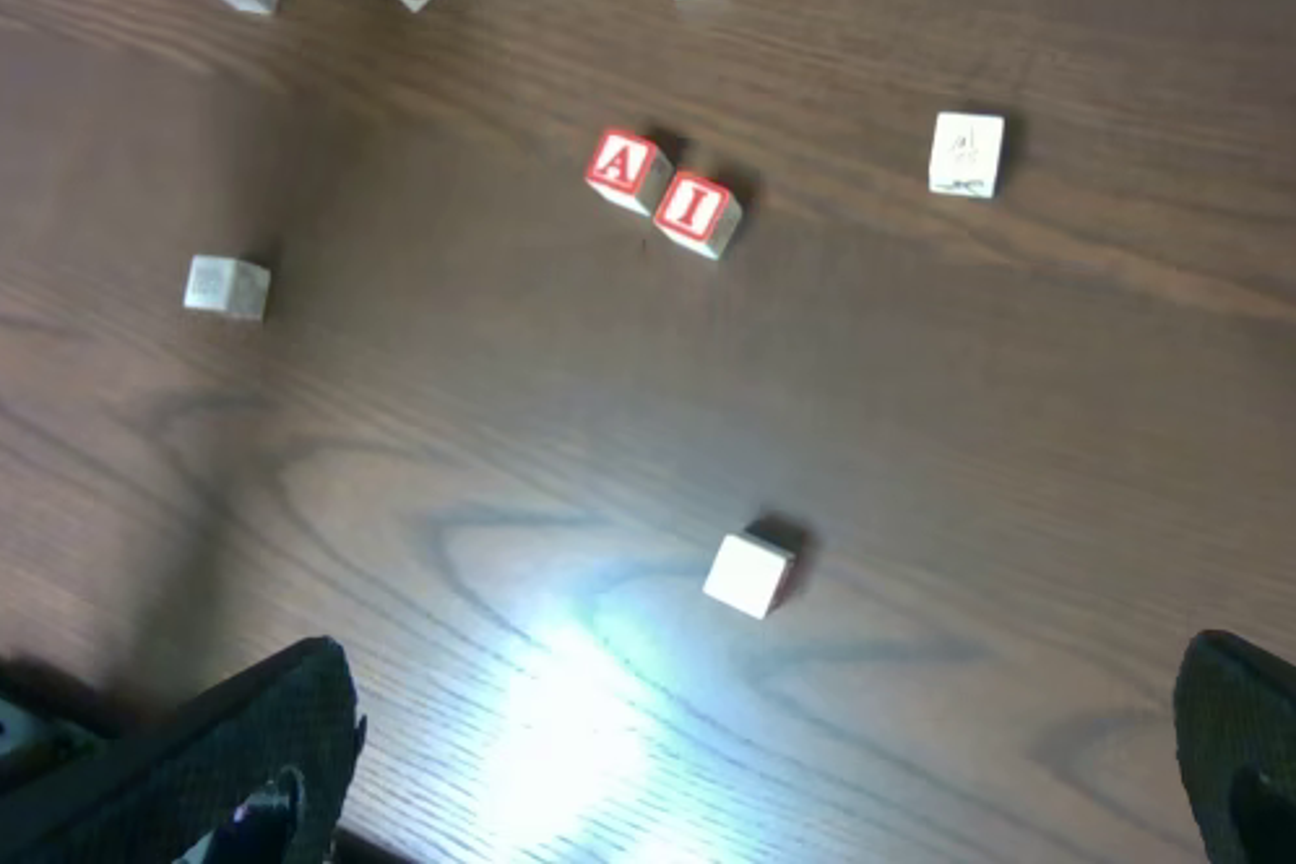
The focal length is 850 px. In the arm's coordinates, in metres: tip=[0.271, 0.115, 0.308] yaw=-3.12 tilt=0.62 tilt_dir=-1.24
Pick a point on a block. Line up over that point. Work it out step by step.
Block: pixel (964, 134)
Where the gripper would land: (896, 570)
Error right in the picture: about 0.036 m
Error up in the picture: about 0.201 m
Picture right, in the arm's axes = (cos(yaw), sin(yaw)) = (cos(-3.12), sin(-3.12)) = (-1.000, -0.022)
Picture up, in the arm's axes = (-sin(yaw), cos(yaw)) = (0.022, -1.000)
Move = error right * picture right + error up * picture up = 0.036 * (-1.000, -0.022) + 0.201 * (0.022, -1.000) = (-0.032, -0.202) m
Goal = tip + move = (0.271, 0.115) + (-0.032, -0.202) = (0.239, -0.087) m
Distance to move = sqrt((-0.032)^2 + (-0.202)^2) = 0.205 m
Lined up already (within 0.02 m)? 0.205 >= 0.02, so no
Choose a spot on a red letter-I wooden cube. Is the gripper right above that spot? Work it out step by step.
Red letter-I wooden cube: pixel (631, 173)
Where the gripper would land: (896, 570)
Error right in the picture: about -0.127 m
Error up in the picture: about 0.195 m
Picture right, in the arm's axes = (cos(yaw), sin(yaw)) = (cos(-3.12), sin(-3.12)) = (-1.000, -0.022)
Picture up, in the arm's axes = (-sin(yaw), cos(yaw)) = (0.022, -1.000)
Move = error right * picture right + error up * picture up = -0.127 * (-1.000, -0.022) + 0.195 * (0.022, -1.000) = (0.131, -0.192) m
Goal = tip + move = (0.271, 0.115) + (0.131, -0.192) = (0.402, -0.077) m
Distance to move = sqrt(0.131^2 + (-0.192)^2) = 0.232 m
Lined up (within 0.02 m)? 0.232 >= 0.02, so no
